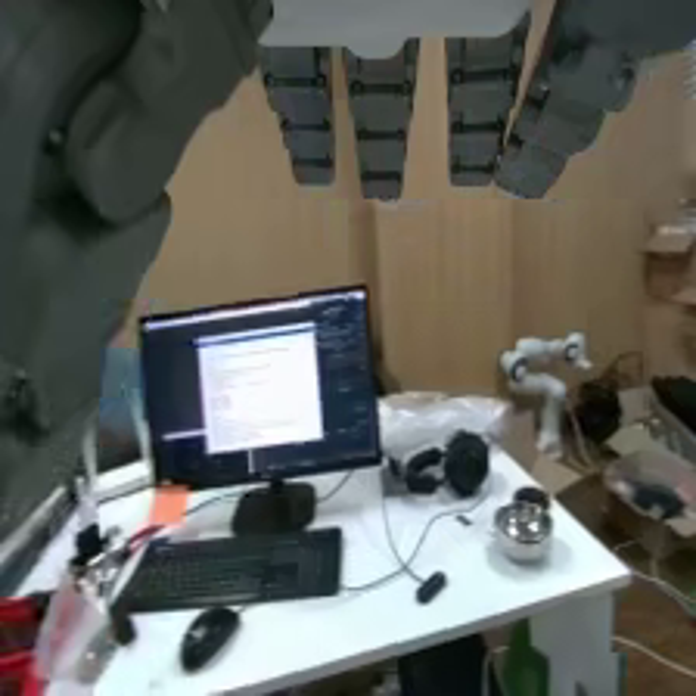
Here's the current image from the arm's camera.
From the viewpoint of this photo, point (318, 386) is 1021 mm away.
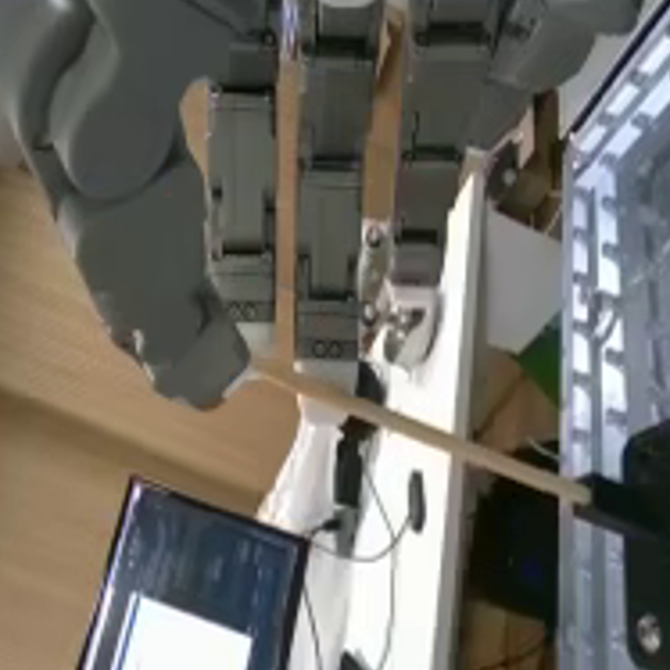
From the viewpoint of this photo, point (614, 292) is 267 mm away.
